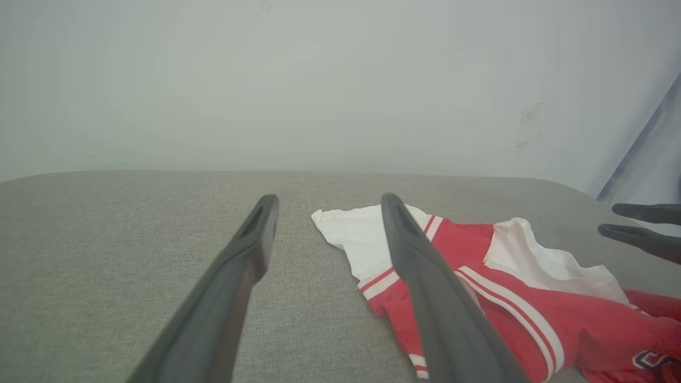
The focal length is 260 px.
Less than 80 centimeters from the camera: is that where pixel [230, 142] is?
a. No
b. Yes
b. Yes

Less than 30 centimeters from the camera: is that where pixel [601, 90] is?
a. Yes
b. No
b. No

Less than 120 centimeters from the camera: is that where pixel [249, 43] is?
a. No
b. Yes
b. Yes

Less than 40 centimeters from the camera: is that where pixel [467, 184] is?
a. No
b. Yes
a. No

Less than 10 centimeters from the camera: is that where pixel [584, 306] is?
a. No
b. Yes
a. No

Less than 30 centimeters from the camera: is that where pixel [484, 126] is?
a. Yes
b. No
b. No

